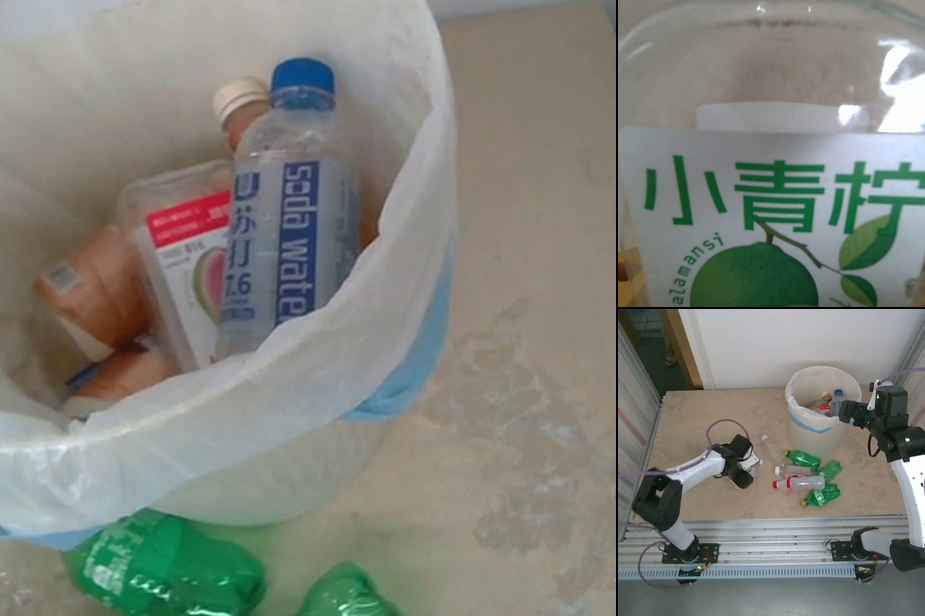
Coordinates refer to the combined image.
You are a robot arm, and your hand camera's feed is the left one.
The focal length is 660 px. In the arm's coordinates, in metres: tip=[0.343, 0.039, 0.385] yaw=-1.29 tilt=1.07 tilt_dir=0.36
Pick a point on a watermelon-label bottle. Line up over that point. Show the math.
Watermelon-label bottle: at (184, 268)
Going straight down, the gripper lands at: (378, 612)
Gap right in the image: about -0.076 m
Gap up in the image: about 0.133 m
Image right, in the arm's axes = (cos(yaw), sin(yaw)) = (cos(-1.29), sin(-1.29)) = (0.277, -0.961)
Image up, in the arm's axes = (-sin(yaw), cos(yaw)) = (0.961, 0.277)
Move = gap right * image right + gap up * image up = -0.076 * (0.277, -0.961) + 0.133 * (0.961, 0.277) = (0.107, 0.110) m
Target = tip + move = (0.343, 0.039) + (0.107, 0.110) = (0.450, 0.149) m
Distance to move = sqrt(0.107^2 + 0.110^2) = 0.153 m
Lined up already (within 0.02 m)? 0.153 >= 0.02, so no
